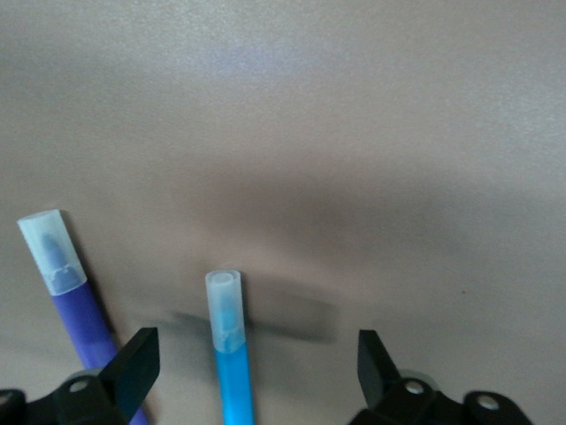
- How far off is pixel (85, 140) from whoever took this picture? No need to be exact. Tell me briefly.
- 14 centimeters, roughly.
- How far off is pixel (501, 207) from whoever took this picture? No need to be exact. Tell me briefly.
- 14 centimeters, roughly.
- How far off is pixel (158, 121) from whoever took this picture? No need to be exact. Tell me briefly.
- 14 centimeters, roughly.
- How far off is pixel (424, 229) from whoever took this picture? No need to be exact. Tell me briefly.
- 15 centimeters, roughly.
